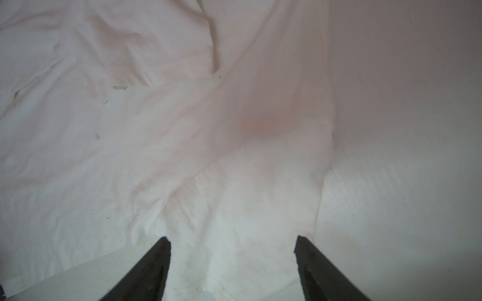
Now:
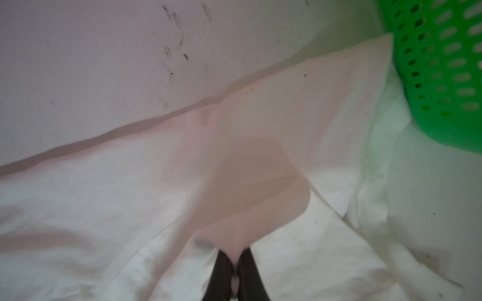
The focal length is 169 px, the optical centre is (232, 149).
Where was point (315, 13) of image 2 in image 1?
out of view
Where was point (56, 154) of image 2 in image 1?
out of view
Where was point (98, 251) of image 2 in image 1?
[72, 39]
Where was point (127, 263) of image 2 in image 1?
[88, 42]
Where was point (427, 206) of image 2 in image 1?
out of view
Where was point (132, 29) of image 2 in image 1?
out of view
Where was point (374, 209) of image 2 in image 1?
out of view
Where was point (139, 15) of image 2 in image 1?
out of view
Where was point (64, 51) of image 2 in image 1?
out of view
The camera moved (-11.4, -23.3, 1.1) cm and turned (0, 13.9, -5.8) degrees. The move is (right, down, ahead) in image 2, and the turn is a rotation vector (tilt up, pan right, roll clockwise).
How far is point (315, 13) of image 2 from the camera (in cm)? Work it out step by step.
In image 1: out of view, so can't triangulate
Estimated depth ≈ 12.4 cm
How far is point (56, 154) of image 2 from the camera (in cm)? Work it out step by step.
In image 1: out of view, so can't triangulate
Estimated depth ≈ 14.0 cm
